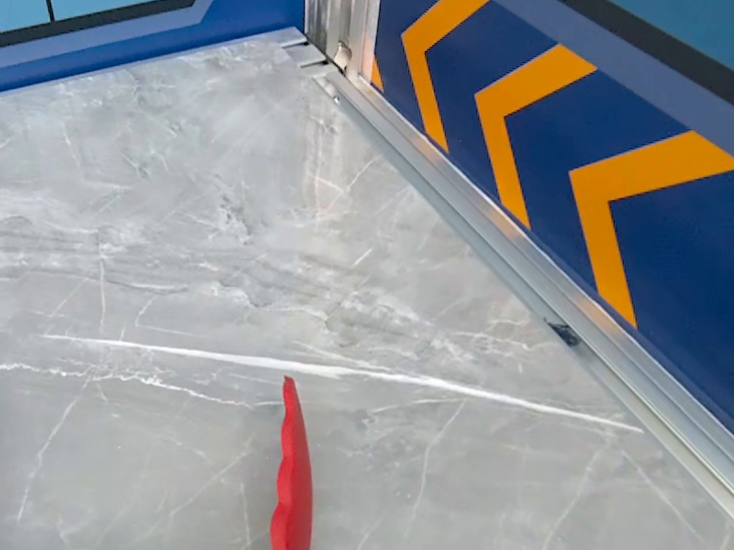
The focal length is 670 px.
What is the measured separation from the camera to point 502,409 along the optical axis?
0.26 metres

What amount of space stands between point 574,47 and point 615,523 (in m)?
0.22

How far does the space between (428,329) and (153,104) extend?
217mm

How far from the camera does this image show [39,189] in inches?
13.05

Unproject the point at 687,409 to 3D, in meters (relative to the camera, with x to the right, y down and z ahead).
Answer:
(0.142, 0.060, 0.333)

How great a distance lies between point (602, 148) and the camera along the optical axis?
1.178 feet

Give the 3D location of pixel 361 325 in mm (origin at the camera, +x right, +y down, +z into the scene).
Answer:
(-4, 20, 284)

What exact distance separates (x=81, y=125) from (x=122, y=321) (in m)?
0.15

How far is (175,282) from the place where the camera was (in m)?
0.29

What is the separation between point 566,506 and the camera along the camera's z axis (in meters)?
0.23

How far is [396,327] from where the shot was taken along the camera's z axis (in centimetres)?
28.5

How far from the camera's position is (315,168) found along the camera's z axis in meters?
0.36

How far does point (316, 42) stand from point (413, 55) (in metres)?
0.08

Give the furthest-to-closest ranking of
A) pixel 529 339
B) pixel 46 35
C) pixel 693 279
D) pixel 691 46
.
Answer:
pixel 46 35, pixel 693 279, pixel 691 46, pixel 529 339

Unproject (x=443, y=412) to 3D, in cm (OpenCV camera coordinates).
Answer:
(2.7, 4.9, 25.6)

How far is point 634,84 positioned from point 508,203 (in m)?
0.11

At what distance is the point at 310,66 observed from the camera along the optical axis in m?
0.44

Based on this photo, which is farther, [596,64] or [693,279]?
[596,64]

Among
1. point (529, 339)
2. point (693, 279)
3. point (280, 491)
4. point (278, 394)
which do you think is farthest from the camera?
point (693, 279)

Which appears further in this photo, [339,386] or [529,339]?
[529,339]

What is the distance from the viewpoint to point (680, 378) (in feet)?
1.14

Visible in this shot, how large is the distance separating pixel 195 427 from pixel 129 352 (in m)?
0.05

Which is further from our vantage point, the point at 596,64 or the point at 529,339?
the point at 596,64
